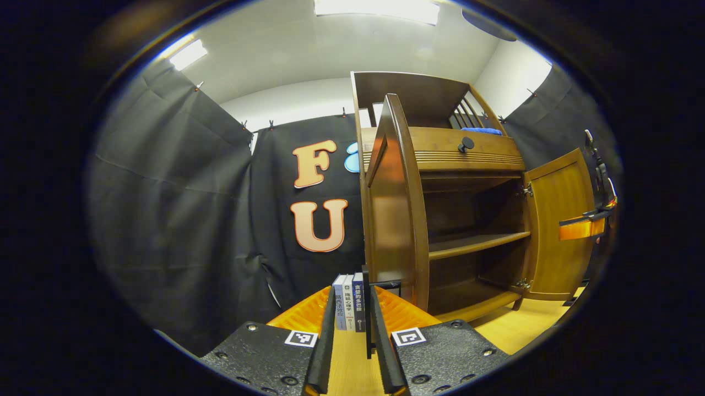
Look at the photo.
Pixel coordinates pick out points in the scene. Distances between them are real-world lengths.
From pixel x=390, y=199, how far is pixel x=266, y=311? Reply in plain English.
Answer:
Looks like 1.053 metres.
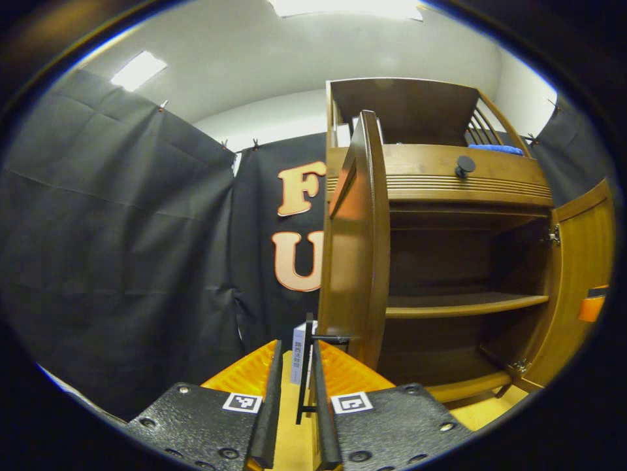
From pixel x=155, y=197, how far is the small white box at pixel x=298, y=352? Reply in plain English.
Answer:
Looks like 0.891 metres.
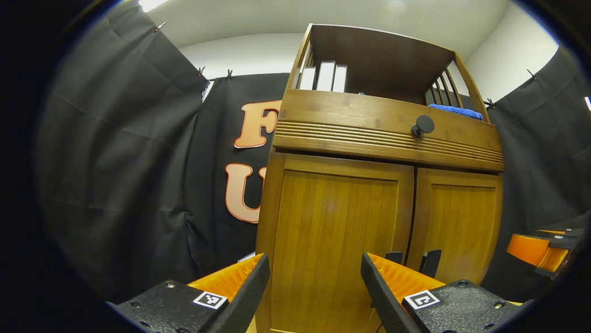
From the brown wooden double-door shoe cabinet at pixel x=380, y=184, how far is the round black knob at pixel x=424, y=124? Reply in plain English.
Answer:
Looks like 0.146 metres.
